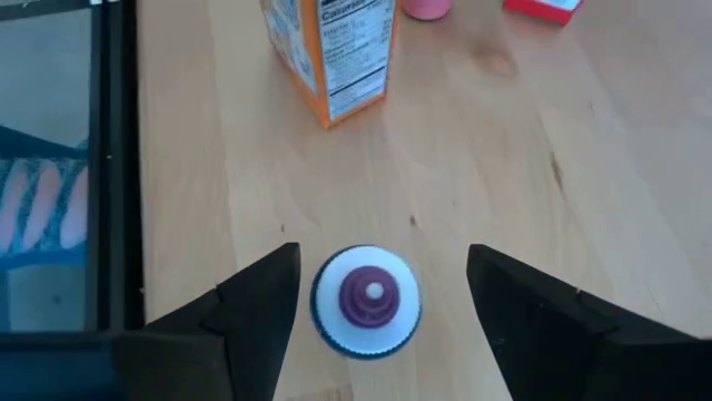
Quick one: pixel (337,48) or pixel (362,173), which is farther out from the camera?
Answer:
Pixel (362,173).
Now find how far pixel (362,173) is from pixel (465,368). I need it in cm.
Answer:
11.3 cm.
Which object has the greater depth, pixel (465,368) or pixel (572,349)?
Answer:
Pixel (465,368).
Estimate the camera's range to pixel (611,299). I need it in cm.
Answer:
18.3 cm.
